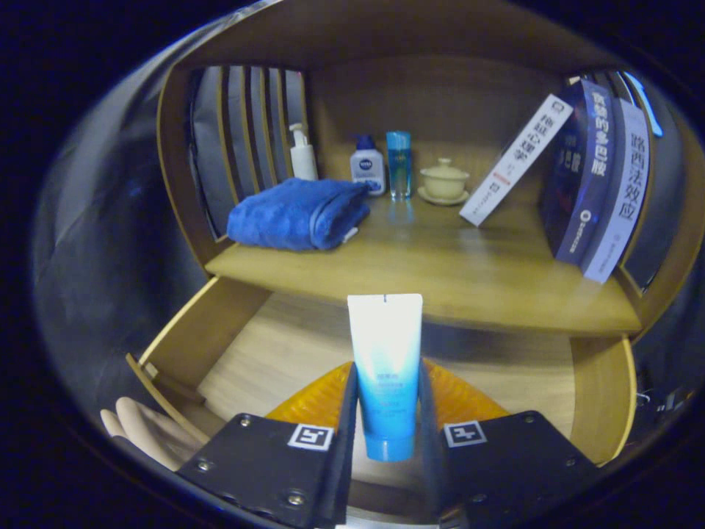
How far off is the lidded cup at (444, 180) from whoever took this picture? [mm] about 318 mm
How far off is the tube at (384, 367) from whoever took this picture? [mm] about 114 mm
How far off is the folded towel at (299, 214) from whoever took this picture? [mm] about 253 mm
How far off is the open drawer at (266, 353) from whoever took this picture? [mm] about 288 mm
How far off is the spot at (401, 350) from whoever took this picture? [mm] about 114 mm
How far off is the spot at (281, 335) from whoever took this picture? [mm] about 309 mm
